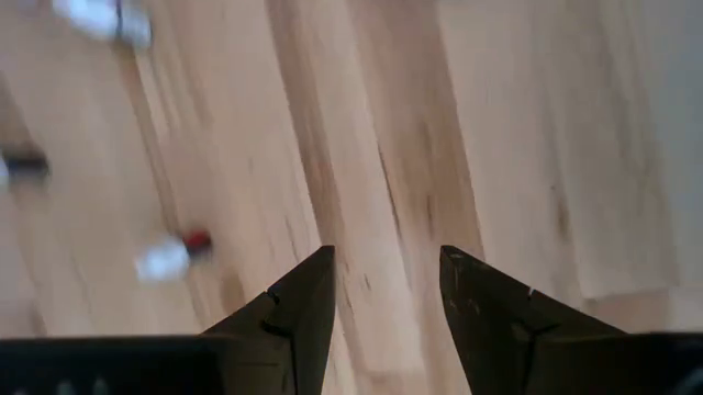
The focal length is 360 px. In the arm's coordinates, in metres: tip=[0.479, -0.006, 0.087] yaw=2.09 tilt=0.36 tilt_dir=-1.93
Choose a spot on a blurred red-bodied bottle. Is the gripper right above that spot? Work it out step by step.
Blurred red-bodied bottle: at (170, 255)
Where the gripper would land: (413, 219)
Gap right in the image ≈ -0.126 m
Gap up in the image ≈ -0.018 m
Image right, in the arm's axes = (cos(yaw), sin(yaw)) = (cos(2.09), sin(2.09)) = (-0.496, 0.868)
Image up, in the arm's axes = (-sin(yaw), cos(yaw)) = (-0.868, -0.496)
Move = gap right × image right + gap up × image up = -0.126 × (-0.496, 0.868) + (-0.018) × (-0.868, -0.496) = (0.078, -0.100) m
Target = tip + move = (0.479, -0.006) + (0.078, -0.100) = (0.557, -0.106) m
Length of the move = √(0.078² + (-0.100)²) = 0.127 m
Lined up (within 0.02 m)? 0.127 ≥ 0.02, so no
